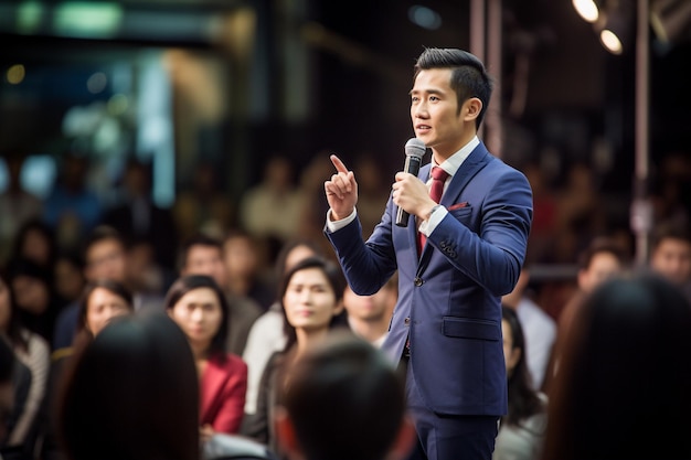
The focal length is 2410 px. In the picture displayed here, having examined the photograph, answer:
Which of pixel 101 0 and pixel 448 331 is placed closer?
pixel 448 331

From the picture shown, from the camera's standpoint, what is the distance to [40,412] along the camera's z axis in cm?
1101

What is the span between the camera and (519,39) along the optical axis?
1508 cm

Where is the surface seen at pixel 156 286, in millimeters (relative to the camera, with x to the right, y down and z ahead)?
(-1249, 371, 15898)

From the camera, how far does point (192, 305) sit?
1023 cm

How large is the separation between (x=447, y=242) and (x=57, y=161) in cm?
1564

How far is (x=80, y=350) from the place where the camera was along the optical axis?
425cm

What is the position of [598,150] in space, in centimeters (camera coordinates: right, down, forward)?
(206, -65, 1962)

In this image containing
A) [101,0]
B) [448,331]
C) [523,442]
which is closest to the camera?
[448,331]

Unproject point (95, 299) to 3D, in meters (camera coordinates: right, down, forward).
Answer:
(-1.12, 0.31, 10.83)

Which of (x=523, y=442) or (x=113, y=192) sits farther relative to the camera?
(x=113, y=192)

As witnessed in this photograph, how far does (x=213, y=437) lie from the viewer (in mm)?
5930

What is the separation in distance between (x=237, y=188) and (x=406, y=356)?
14.2 metres

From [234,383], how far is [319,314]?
46cm

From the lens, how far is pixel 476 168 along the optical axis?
6555mm

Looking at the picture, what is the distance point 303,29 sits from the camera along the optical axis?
2097 centimetres

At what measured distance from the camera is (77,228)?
1794 cm

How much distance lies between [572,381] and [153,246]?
46.9 ft

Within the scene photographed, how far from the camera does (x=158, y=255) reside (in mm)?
18172

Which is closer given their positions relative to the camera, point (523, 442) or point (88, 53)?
point (523, 442)

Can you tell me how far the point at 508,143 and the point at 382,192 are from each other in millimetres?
4028

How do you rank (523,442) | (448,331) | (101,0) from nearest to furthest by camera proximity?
(448,331) < (523,442) < (101,0)

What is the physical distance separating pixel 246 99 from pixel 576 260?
19.6ft
